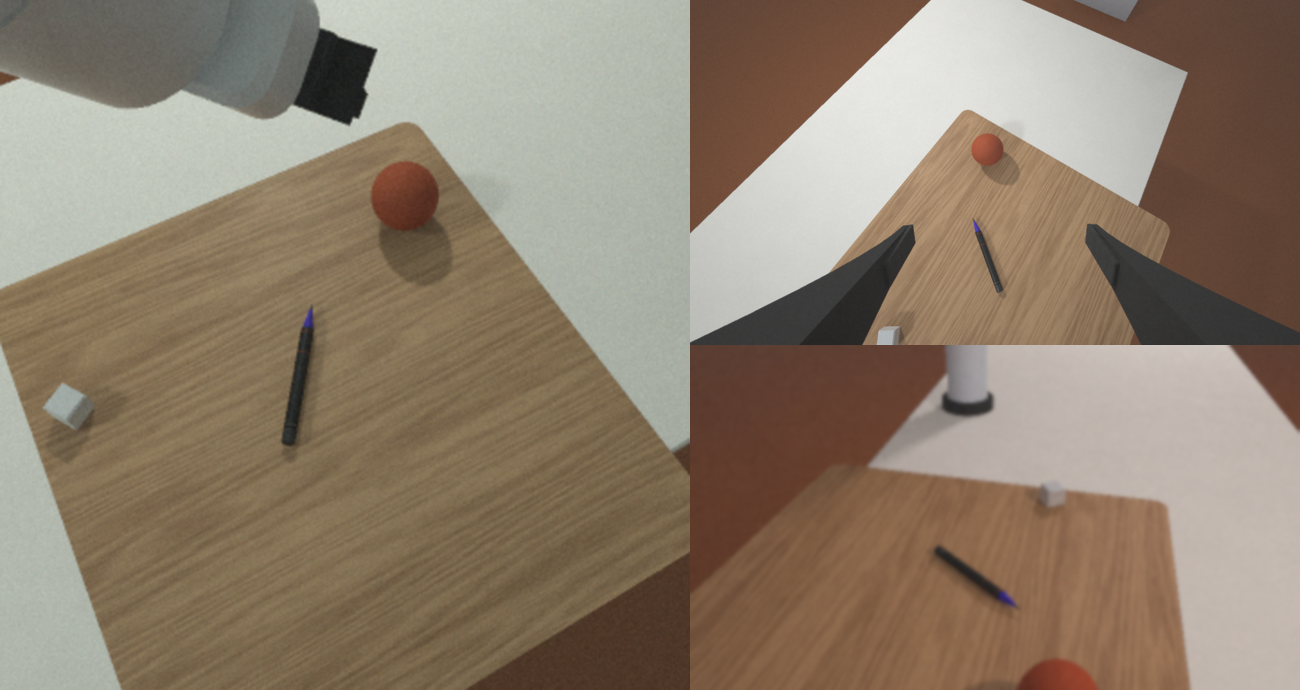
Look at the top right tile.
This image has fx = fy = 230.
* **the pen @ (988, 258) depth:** 36.9 cm
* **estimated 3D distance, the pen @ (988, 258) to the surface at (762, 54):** 183.6 cm
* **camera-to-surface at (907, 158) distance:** 43.3 cm
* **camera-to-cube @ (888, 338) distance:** 32.1 cm
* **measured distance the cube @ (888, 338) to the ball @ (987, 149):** 30.0 cm
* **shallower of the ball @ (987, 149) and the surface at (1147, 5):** the ball @ (987, 149)
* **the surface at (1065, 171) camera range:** 43.4 cm
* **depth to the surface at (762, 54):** 134.9 cm
